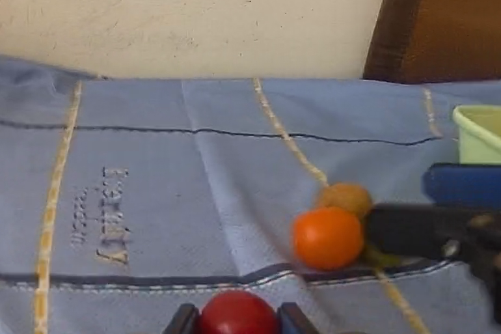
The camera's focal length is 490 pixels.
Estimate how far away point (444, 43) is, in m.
0.436
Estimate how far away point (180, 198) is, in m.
0.255
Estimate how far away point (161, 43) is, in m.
0.401
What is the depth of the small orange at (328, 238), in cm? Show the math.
Physical size ~ 2.8 cm
Opposite edges: (328, 207), (328, 270)
Size in pixels = 270 - 207 = 63 px
Distance from the camera = focal length * physical size / size in pixels = 490 * 2.8 / 63 = 21.8 cm
